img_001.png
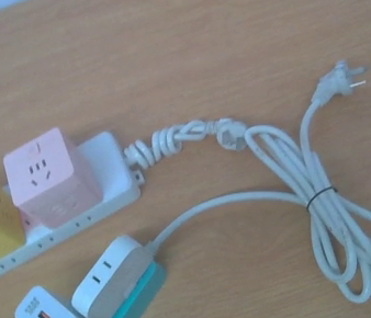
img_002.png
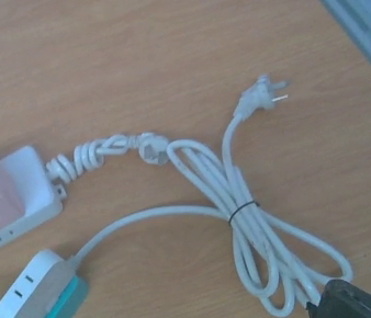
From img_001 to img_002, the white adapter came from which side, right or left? right
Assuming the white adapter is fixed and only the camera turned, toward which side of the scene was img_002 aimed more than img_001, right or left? right
